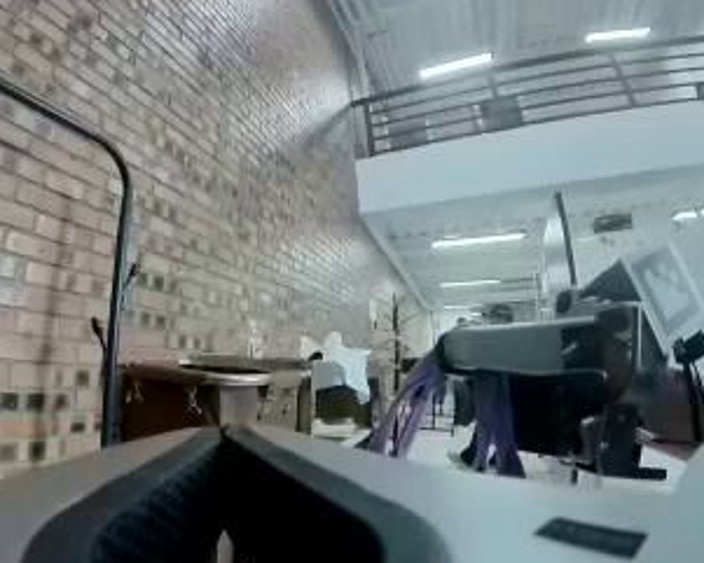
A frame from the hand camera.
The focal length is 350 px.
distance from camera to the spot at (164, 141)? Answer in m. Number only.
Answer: 1.05
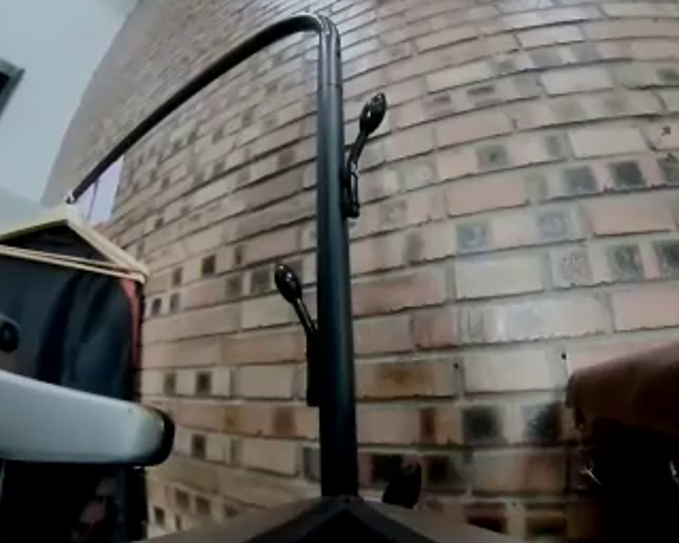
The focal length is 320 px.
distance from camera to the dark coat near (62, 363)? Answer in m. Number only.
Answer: 0.57
